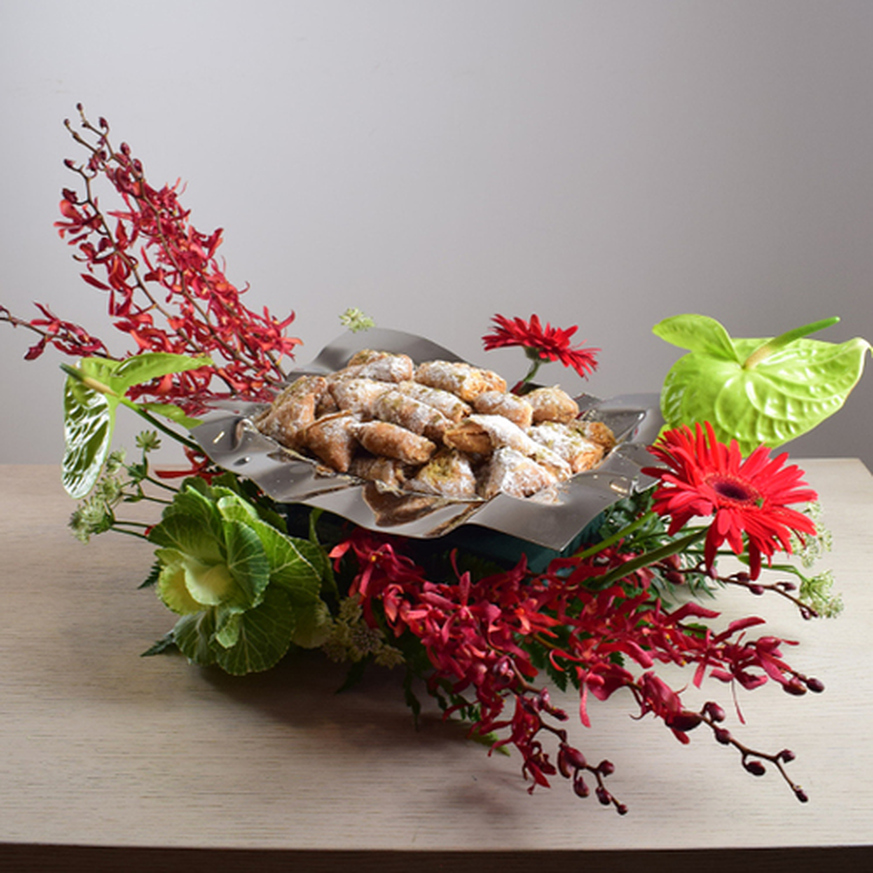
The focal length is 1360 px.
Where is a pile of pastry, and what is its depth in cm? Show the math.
Pixel: (433, 426)
Endpoints: (262, 412), (608, 447)
Size in the image = √((608 - 262)² + (447 - 412)²) = 348 px
Real size ≈ 24.8 cm
Distance from the camera = focal length × real size / size in the image = 1360 × 24.8 / 348 = 96.9 cm
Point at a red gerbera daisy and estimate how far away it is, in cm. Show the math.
Pixel: (730, 493)
Endpoints: (650, 451), (812, 535)
Size in the image = √((812 - 650)² + (535 - 451)²) = 182 px
Real size ≈ 10.6 cm
Distance from the camera = focal length × real size / size in the image = 1360 × 10.6 / 182 = 79.2 cm
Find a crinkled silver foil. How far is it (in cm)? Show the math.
Pixel: (433, 510)
Endpoints: (199, 444), (650, 479)
Size in the image = √((650 - 199)² + (479 - 444)²) = 452 px
Real size ≈ 29.8 cm
Distance from the camera = focal length × real size / size in the image = 1360 × 29.8 / 452 = 89.7 cm
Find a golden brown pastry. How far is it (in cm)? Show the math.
Pixel: (460, 379)
Endpoints: (416, 371), (505, 386)
Size in the image = √((505 - 416)² + (386 - 371)²) = 90 px
Real size ≈ 6.9 cm
Distance from the camera = focal length × real size / size in the image = 1360 × 6.9 / 90 = 104.3 cm
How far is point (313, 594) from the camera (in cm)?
91.5
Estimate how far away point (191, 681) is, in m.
0.94
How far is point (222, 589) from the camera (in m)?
0.91
